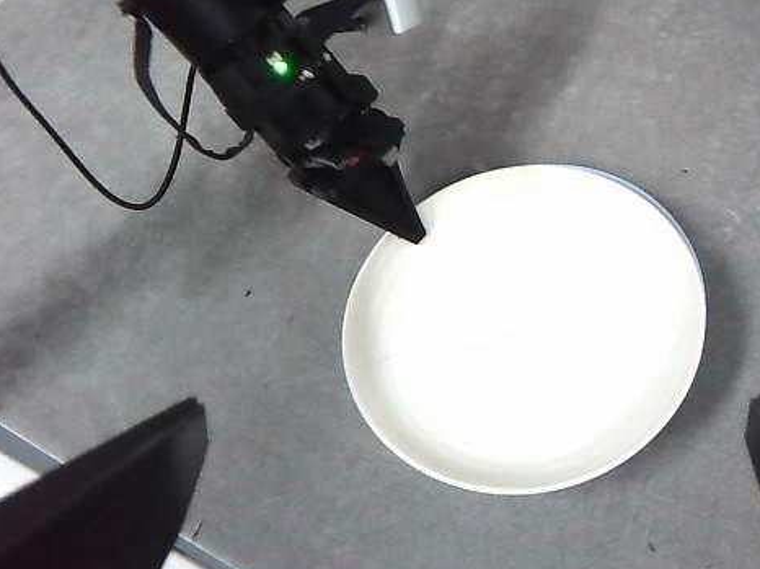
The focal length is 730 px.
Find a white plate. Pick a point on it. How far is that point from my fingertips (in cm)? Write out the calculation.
Where the fingertips would meet: pixel (482, 420), depth ~ 12.3 cm
White plate: pixel (522, 348), depth ~ 45.2 cm
Ahead = object depth - fingertip depth = 45.2 - 12.3 = 32.9 cm
Right of the fingertips ~ 2.8 cm
Down from the fingertips ~ 3.5 cm
Straight-line distance = sqrt(ahead**2 + right**2 + down**2) = sqrt(32.9**2 + 2.8**2 + 3.5**2) = 33.2 cm
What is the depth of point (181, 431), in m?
0.114
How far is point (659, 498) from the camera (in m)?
0.395
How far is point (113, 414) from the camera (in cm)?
49.8
